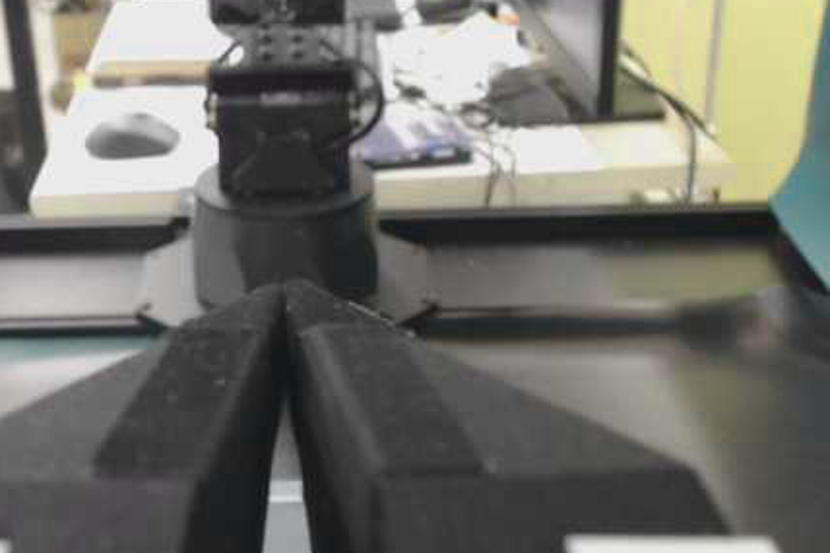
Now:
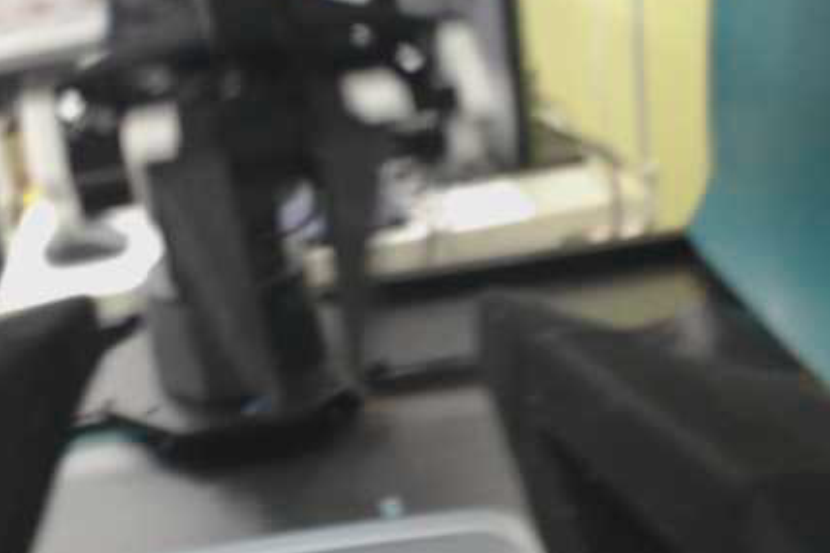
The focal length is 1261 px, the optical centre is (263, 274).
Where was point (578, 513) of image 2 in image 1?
on the gripper
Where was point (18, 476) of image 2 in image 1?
on the gripper
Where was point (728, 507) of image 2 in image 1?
on the gripper
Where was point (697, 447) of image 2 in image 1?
on the gripper
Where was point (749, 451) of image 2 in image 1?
on the gripper
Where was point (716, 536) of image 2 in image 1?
on the gripper
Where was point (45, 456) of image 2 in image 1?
on the gripper
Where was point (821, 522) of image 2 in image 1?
on the gripper
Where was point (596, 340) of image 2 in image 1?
on the gripper
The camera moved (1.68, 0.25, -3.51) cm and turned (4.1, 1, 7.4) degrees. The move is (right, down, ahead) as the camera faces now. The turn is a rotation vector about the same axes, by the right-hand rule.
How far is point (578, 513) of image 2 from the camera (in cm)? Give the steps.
Same point in image 1: it moves with the camera, so can't triangulate
Depth ≈ 12.7 cm
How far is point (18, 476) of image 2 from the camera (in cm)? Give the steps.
Same point in image 1: it moves with the camera, so can't triangulate
Depth ≈ 13.2 cm
